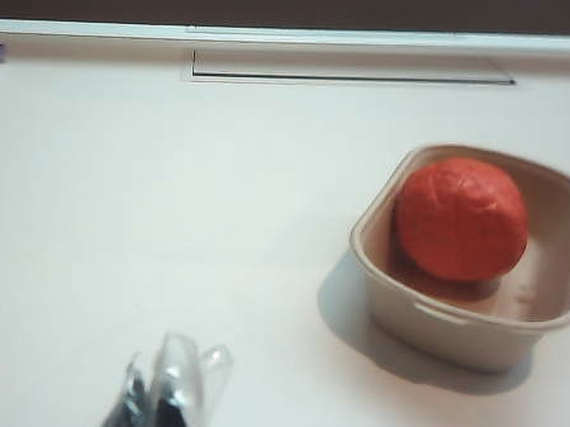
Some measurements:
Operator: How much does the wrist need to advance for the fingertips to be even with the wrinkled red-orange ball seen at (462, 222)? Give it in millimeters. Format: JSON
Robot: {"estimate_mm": 203}
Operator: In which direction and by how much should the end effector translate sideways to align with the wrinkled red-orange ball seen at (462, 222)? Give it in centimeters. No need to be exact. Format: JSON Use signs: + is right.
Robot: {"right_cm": 15}
